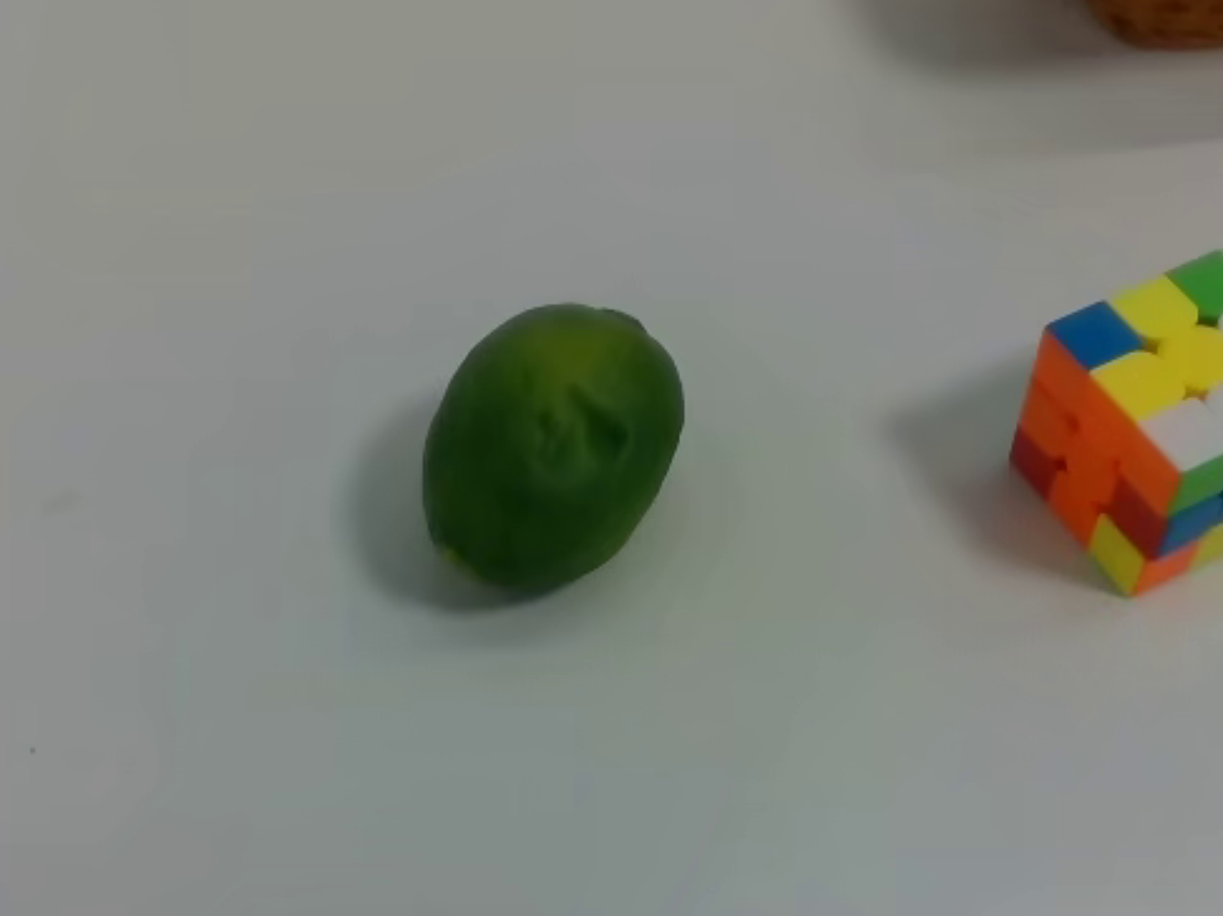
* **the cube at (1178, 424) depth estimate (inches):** 12.1
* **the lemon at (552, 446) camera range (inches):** 12.5
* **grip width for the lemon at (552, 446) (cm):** 5.1
